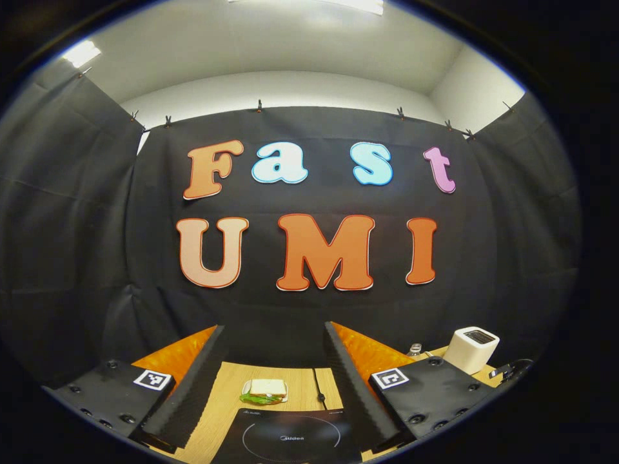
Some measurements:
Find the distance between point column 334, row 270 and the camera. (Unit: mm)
Approx. 612 mm
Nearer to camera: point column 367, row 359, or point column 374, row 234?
Point column 367, row 359
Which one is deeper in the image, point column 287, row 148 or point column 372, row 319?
Point column 287, row 148
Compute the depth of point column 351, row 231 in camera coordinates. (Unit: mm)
Approx. 633 mm
